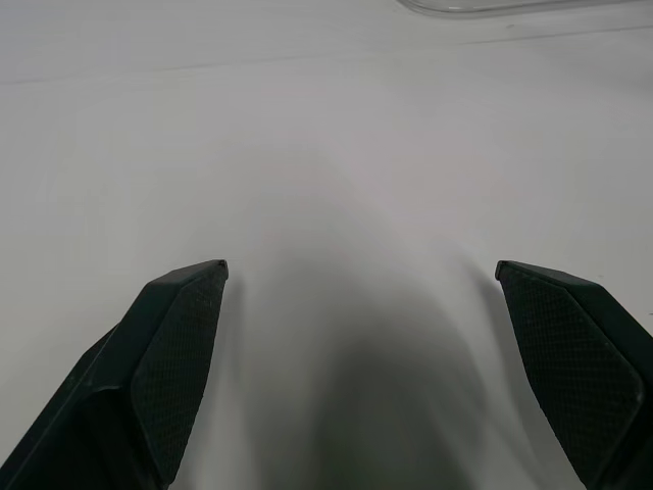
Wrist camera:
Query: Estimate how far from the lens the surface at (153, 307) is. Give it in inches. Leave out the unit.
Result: 2.7
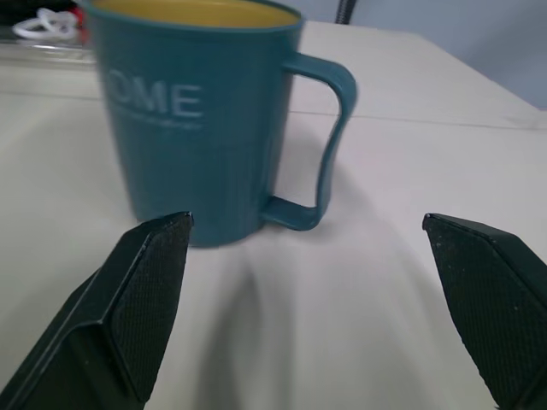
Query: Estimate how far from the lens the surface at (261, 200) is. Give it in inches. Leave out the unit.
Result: 6.0
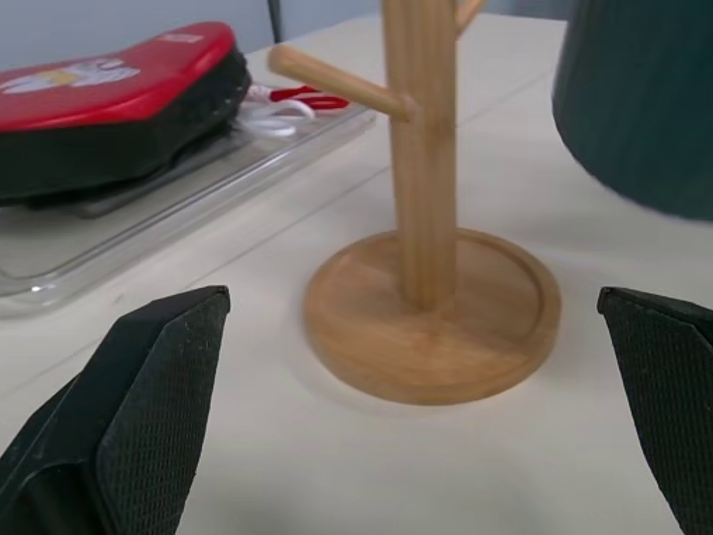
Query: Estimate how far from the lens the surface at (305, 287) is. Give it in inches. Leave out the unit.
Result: 11.8
